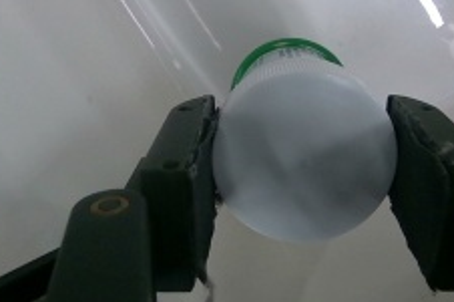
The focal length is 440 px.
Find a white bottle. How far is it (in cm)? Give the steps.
Position in the image: (304, 156)
Opposite edges: (224, 106), (389, 189)
Size in pixels = √((389 - 224)² + (189 - 106)²) = 185 px
True size ≈ 3.8 cm
Distance = focal length · true size / size in pixels = 440 · 3.8 / 185 = 9.0 cm
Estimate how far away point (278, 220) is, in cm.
8.9
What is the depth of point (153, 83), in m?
0.195
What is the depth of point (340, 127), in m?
0.086
